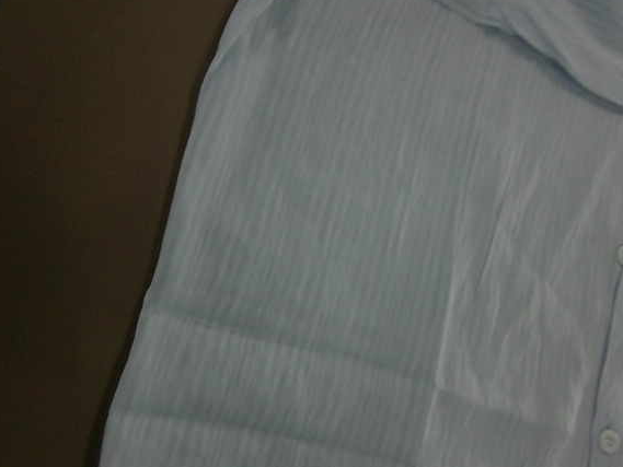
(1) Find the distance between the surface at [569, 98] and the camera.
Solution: 31.5 cm
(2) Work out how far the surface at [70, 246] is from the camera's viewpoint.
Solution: 22.0 cm
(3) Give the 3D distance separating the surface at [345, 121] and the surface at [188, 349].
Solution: 13.8 cm
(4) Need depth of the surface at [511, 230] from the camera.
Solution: 28.8 cm
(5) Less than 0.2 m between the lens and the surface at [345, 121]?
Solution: no
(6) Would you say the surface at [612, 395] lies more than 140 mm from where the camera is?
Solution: yes
